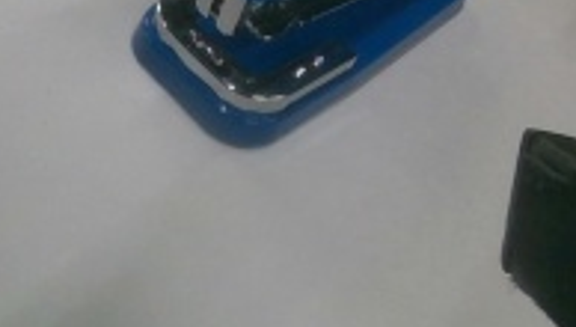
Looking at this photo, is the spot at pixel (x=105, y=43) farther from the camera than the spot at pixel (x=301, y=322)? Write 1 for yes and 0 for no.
1
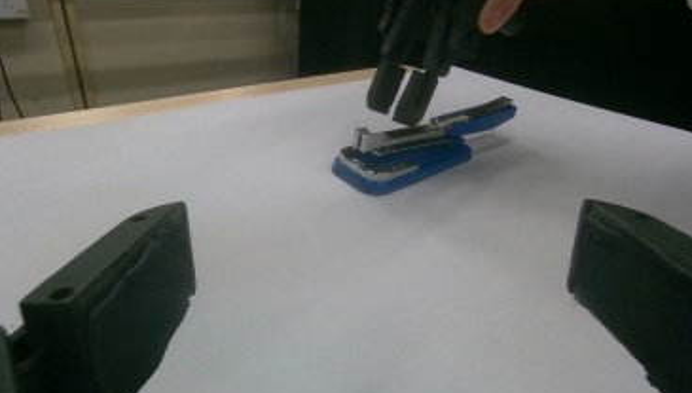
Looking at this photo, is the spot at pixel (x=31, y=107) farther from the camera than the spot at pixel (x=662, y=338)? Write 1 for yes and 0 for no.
1
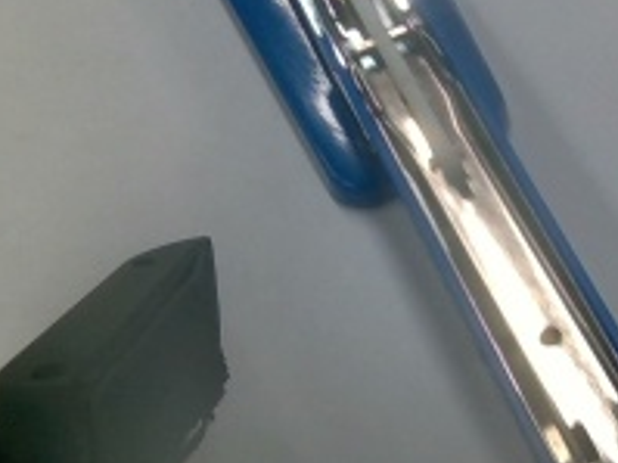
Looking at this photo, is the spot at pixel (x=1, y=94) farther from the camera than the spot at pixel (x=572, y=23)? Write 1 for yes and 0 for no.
1
